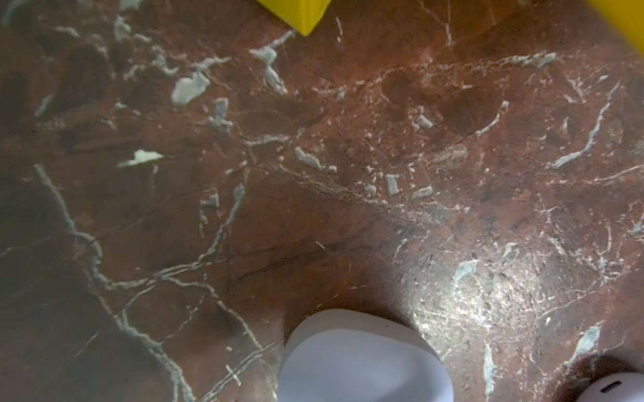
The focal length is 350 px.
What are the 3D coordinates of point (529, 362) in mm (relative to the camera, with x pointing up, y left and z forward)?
(-63, -87, 133)

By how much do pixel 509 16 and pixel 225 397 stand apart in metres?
0.167

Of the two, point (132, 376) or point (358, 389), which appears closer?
point (358, 389)

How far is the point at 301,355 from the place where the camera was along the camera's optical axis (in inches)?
4.17

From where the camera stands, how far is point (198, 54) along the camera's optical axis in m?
0.123

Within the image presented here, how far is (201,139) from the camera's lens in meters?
0.124

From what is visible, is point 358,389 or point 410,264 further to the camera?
point 410,264

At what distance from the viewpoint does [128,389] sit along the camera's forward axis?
0.423 ft

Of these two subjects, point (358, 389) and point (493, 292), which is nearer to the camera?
point (358, 389)

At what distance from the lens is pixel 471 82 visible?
0.126m

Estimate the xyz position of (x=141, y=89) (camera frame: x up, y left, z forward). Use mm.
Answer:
(33, 58, 123)

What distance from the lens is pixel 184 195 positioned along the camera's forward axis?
0.411 ft

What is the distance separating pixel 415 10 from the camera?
0.124 m

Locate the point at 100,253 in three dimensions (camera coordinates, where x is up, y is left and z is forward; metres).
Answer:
(-0.018, 0.076, 0.126)

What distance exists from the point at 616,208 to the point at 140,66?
0.181 m

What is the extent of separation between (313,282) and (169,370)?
6.1cm

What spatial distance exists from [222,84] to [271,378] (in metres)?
0.101

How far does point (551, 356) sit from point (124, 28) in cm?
19.3

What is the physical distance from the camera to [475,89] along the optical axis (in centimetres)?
12.6

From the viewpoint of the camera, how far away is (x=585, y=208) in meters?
0.130
